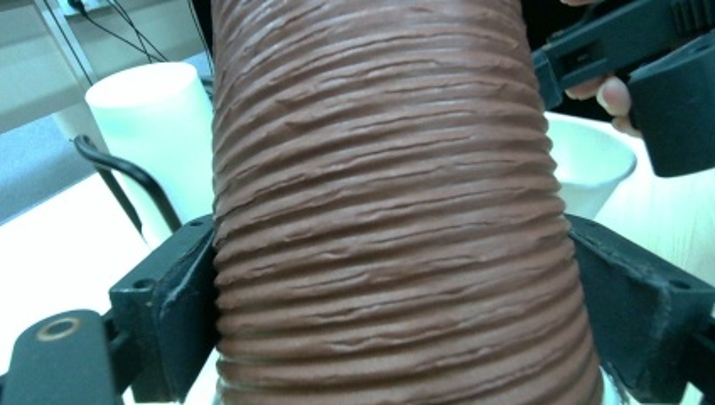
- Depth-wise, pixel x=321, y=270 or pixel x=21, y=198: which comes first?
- pixel x=321, y=270
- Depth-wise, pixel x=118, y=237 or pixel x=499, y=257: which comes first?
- pixel x=499, y=257
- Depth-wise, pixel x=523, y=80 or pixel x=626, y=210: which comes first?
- pixel x=523, y=80
